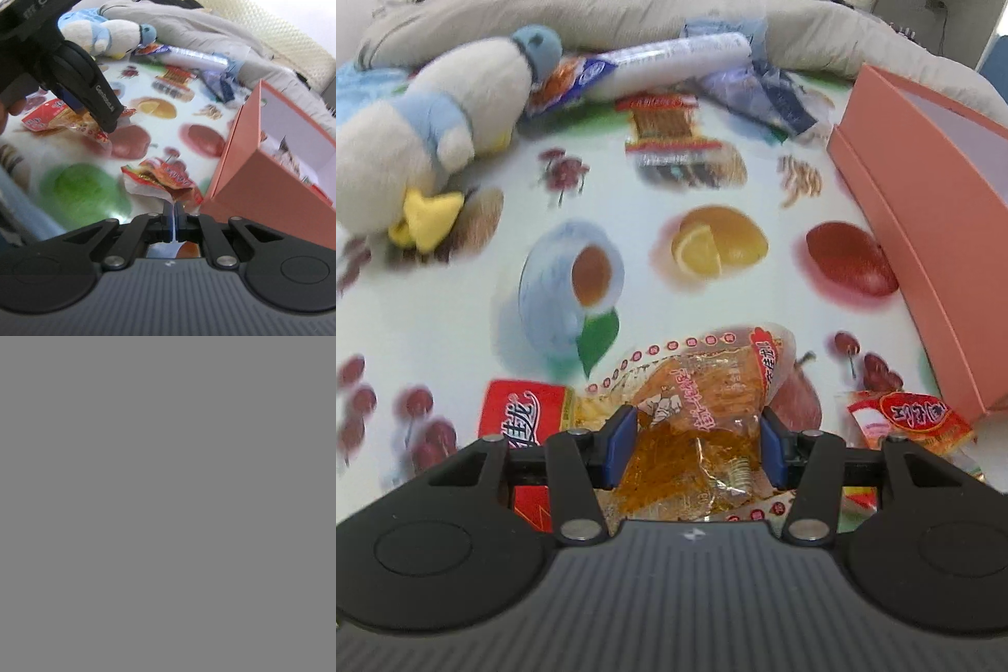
Ranking the white tube at (x=676, y=62) and the surface at (x=600, y=408) by distance from the camera, which comes out farther?
the white tube at (x=676, y=62)
Let me know the depth of the printed bedsheet at (x=490, y=249). I need it in mm.
252 millimetres
what depth is the surface at (x=390, y=348) at
I need it in mm.
197 millimetres
what is distance of the surface at (x=391, y=412) to the camera
I need it in mm.
172 millimetres
